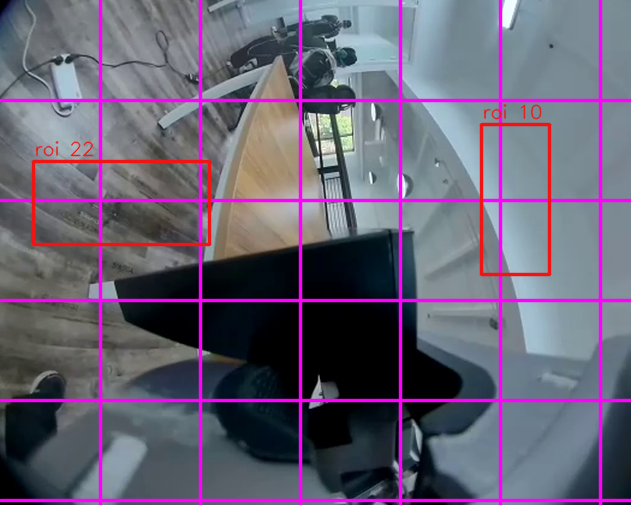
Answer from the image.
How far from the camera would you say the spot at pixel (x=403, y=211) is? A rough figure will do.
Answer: Approx. 21 ft.
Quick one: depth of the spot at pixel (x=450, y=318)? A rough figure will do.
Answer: Approx. 14 ft.
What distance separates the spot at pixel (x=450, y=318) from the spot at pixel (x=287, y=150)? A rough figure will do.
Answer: Approx. 19 ft.
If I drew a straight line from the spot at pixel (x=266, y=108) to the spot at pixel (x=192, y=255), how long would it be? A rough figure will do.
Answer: Approx. 3 ft.
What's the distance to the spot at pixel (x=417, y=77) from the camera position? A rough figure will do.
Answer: Approx. 6 ft.
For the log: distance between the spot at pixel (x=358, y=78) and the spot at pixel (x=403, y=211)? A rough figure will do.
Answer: Approx. 16 ft.
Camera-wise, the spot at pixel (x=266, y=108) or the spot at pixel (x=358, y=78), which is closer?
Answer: The spot at pixel (x=266, y=108).
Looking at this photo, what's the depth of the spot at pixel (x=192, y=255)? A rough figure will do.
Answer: Approx. 3 ft.
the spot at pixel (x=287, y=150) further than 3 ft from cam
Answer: No.
